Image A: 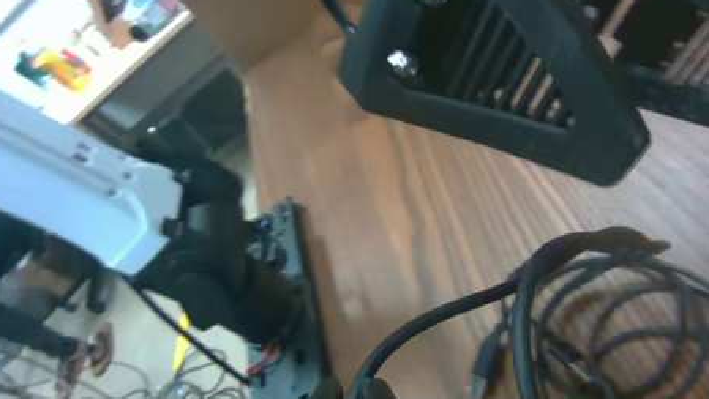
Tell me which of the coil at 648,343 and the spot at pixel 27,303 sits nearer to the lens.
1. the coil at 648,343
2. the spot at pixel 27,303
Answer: 1
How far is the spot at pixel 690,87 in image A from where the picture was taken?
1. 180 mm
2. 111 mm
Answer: 1
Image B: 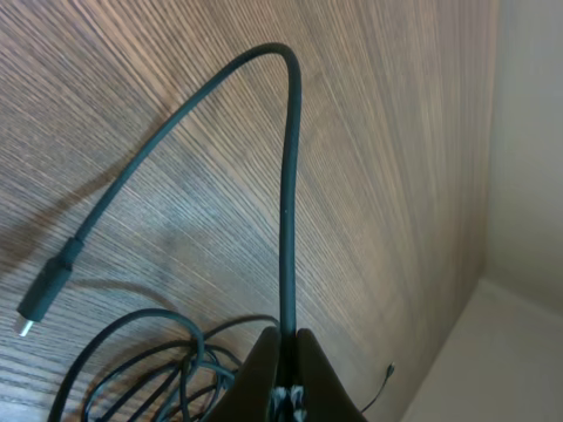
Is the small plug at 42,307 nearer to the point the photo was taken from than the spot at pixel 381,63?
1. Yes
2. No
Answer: 1
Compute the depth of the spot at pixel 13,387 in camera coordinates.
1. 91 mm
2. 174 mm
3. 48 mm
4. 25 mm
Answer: 2
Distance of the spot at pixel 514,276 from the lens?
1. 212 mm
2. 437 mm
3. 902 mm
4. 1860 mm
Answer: 3
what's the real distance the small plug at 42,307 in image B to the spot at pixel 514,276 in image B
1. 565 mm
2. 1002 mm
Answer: 2
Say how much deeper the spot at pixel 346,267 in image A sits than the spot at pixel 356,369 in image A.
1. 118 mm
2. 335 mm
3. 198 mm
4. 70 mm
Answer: 4
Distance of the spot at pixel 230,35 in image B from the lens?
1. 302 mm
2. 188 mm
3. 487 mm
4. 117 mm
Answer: 2
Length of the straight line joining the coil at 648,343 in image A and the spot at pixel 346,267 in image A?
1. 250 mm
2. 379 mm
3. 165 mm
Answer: 1
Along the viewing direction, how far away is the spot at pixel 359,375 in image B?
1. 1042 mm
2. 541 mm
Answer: 2
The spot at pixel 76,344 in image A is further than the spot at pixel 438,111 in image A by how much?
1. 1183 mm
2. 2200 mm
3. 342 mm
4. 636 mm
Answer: 2
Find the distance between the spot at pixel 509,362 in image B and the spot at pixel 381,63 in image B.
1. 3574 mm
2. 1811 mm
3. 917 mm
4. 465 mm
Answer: 3
